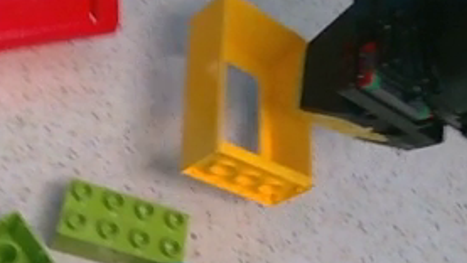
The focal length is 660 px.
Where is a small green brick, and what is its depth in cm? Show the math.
Position in the image: (108, 226)
Edges: (60, 212), (184, 251)
Apparent size = sqrt((184 - 60)**2 + (251 - 212)**2) = 130 px
Physical size ~ 6.3 cm
Distance from the camera = focal length * physical size / apparent size = 660 * 6.3 / 130 = 32.0 cm
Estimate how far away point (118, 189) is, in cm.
35.3
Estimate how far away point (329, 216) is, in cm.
40.4
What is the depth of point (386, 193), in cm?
43.5
